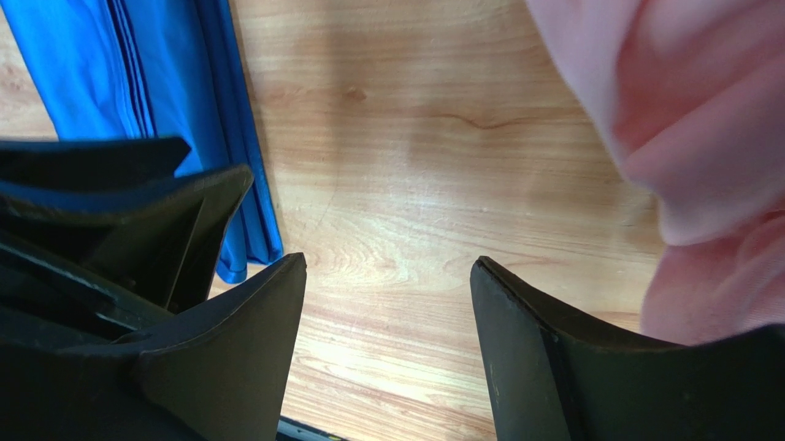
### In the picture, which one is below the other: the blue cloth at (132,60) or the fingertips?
the fingertips

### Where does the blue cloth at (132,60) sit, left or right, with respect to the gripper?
left

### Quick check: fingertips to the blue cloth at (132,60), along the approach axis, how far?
roughly 5.2 in

